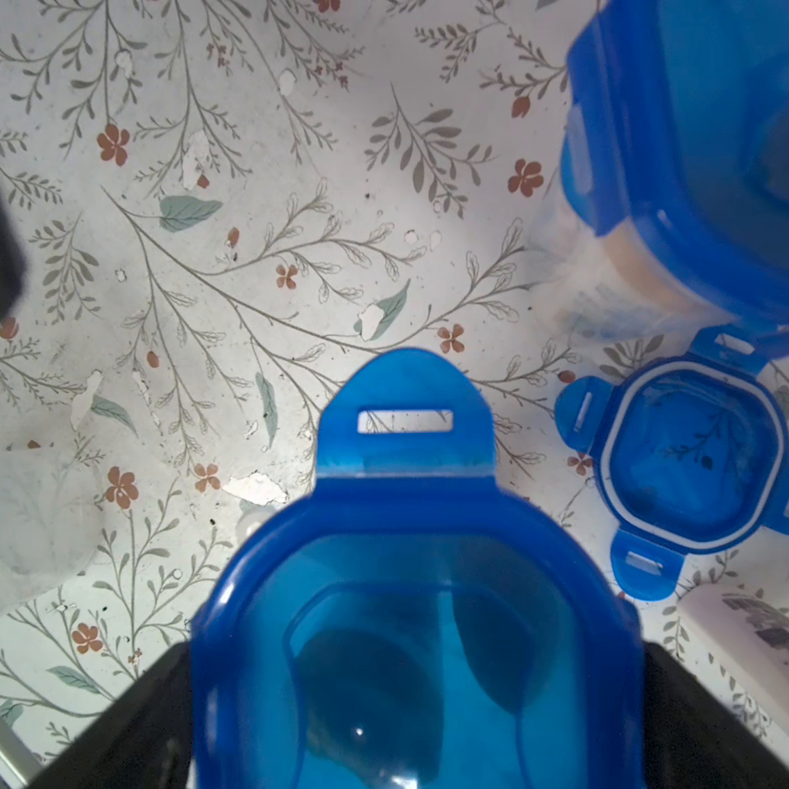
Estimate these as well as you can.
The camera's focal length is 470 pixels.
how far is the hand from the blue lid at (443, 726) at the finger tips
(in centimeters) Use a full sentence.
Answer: The gap from the gripper tips to the blue lid at (443, 726) is around 1.1 centimeters.
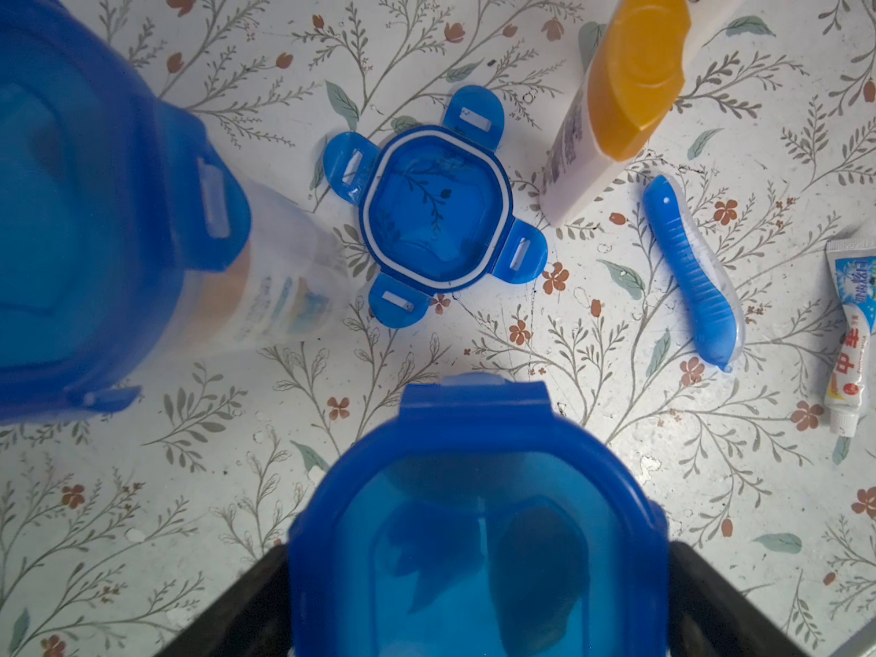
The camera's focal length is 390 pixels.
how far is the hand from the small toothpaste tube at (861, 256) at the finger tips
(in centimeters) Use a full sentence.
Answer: The gap from the gripper tips to the small toothpaste tube at (861, 256) is around 26.2 centimeters.
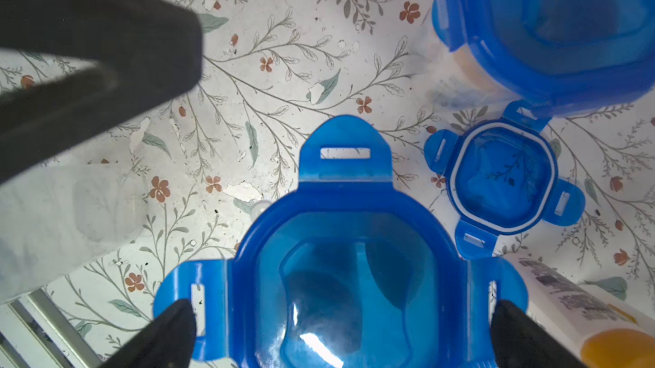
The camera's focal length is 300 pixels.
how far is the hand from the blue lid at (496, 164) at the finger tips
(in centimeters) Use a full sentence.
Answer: The gap from the gripper tips to the blue lid at (496, 164) is around 19.8 centimeters.
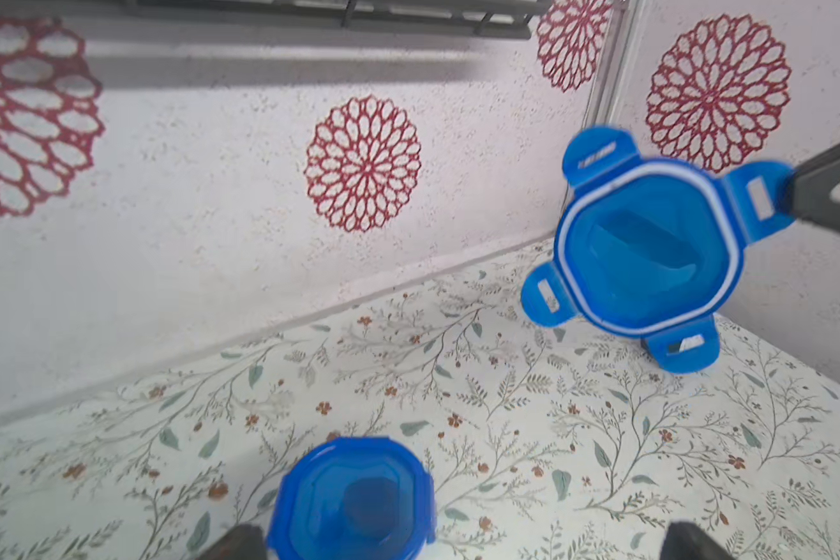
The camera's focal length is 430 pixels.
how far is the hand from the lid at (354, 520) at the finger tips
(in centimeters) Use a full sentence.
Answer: The gap from the gripper tips to the lid at (354, 520) is around 16.0 centimeters.
